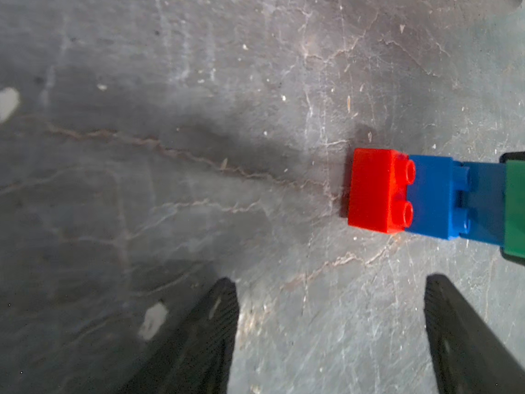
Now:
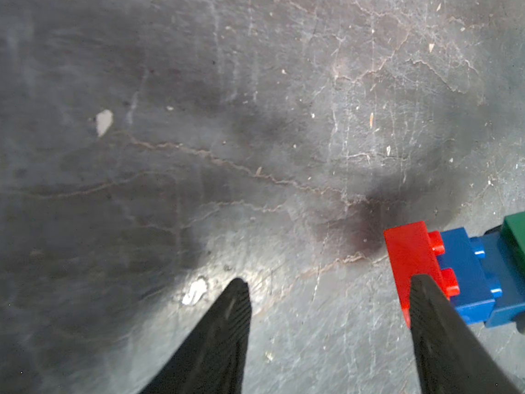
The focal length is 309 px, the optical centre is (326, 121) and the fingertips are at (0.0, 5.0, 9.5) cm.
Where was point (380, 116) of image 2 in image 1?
[358, 100]
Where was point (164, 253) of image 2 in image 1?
[105, 274]
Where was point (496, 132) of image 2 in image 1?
[473, 117]
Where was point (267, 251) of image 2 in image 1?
[242, 260]
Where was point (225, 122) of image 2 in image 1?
[177, 105]
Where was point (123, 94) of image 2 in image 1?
[34, 68]
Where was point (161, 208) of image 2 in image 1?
[97, 215]
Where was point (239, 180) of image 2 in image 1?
[201, 175]
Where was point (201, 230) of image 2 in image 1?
[155, 240]
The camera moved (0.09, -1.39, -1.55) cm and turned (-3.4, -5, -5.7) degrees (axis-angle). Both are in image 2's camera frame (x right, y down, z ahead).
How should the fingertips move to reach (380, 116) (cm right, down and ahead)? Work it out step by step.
Same point in image 1: (358, 100)
Lens distortion: small
Without the rotation = (358, 100) rotated by (3.4, 5, 5.7) degrees = (389, 86)
Parallax in y = 86 − 116 = -30 px
Pixels from centre = 86 − 121 = -35 px
Depth = (focal length × move down − pixels from centre × move ahead) / parallax = (309 × (-1.39) − (-35) × (-1.55)) / (-30) = (-429.51 − 54.25) / (-30) = -483.76 / (-30) = 16.1 cm
Right of the camera = (x − centre x) × depth / focal length = (380 − 326) × 16.1 / 309 = 2.8 cm
Down from the camera = (y − centre y) × depth / focal length = (116 − 121) × 16.1 / 309 = -0.3 cm
From the fingertips = (right, down, depth) − fingertips = (2.8, -0.3, 16.1) − (0.0, 5.0, 9.5) = (2.8, -5.3, 6.6) cm
Between the fingers? no
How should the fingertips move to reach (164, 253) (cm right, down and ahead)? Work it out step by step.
Same point in image 1: (105, 274)
Lens distortion: small
Without the rotation = (105, 274) rotated by (3.4, 5, 5.7) degrees = (136, 225)
Parallax in x = 136 − 164 = -28 px
Pixels from centre = 136 − 326 = -190 px
Depth = (focal length × move right − pixels from centre × move ahead) / parallax = (309 × 0.09 − (-190) × (-1.55)) / (-28) = (27.81 − 294.5) / (-28) = -266.69 / (-28) = 9.5 cm
Right of the camera ≈ -5.0 cm
Down from the camera ≈ 3.8 cm
From the fingertips = (right, down, depth) − fingertips = (-5.0, 3.8, 9.5) − (0.0, 5.0, 9.5) = (-5.0, -1.2, 0.0) cm
Between the fingers? no
